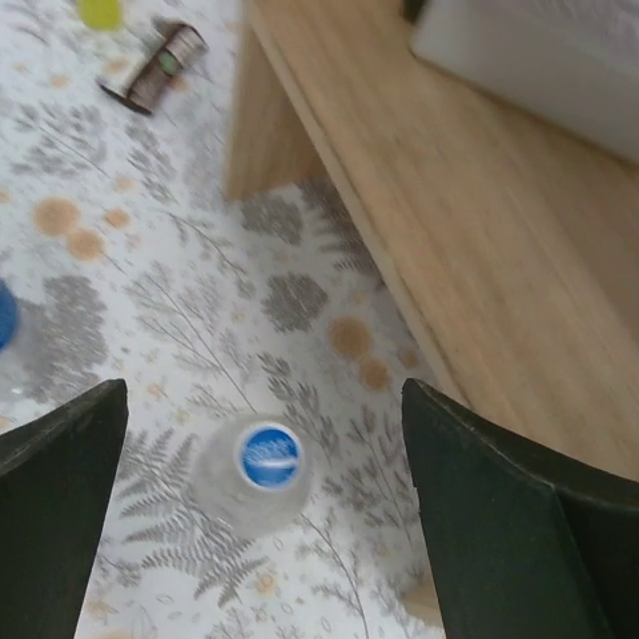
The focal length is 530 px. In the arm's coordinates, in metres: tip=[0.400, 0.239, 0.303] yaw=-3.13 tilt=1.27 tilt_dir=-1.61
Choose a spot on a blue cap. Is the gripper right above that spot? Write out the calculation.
Blue cap: at (270, 457)
Spot straight below the gripper: (237, 440)
Error right in the image ≈ 0.015 m
Error up in the image ≈ -0.005 m
Image right, in the arm's axes = (cos(yaw), sin(yaw)) = (cos(-3.13), sin(-3.13)) = (-1.000, -0.012)
Image up, in the arm's axes = (-sin(yaw), cos(yaw)) = (0.012, -1.000)
Move = error right × image right + error up × image up = 0.015 × (-1.000, -0.012) + (-0.005) × (0.012, -1.000) = (-0.015, 0.005) m
New position = tip + move = (0.400, 0.239) + (-0.015, 0.005) = (0.385, 0.244) m
Length of the move = √((-0.015)² + 0.005²) = 0.016 m
Lined up (within 0.02 m)? 0.016 < 0.02, so yes
